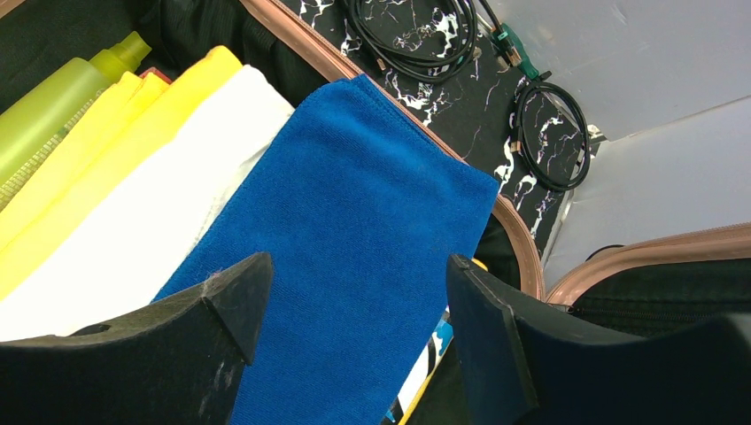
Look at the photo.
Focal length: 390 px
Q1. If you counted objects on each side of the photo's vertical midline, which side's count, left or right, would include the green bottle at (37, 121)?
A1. left

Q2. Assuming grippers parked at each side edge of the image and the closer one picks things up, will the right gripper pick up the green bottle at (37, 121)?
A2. no

